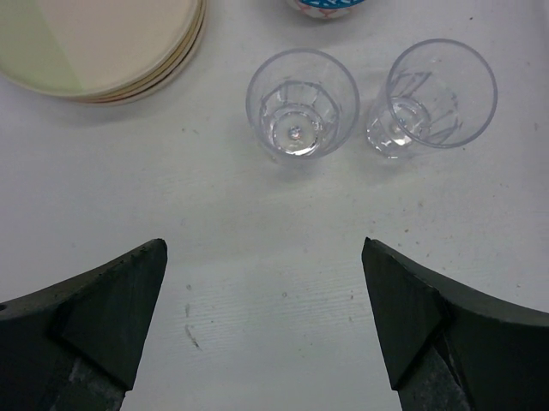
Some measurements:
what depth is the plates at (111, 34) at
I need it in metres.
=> about 0.298 m
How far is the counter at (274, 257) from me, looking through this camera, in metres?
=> about 0.327 m
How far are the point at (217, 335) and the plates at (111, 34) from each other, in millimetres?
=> about 295 mm
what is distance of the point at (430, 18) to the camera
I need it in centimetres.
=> about 34.2 cm
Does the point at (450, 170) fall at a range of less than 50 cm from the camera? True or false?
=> true
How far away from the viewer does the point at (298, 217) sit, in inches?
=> about 13.0 in
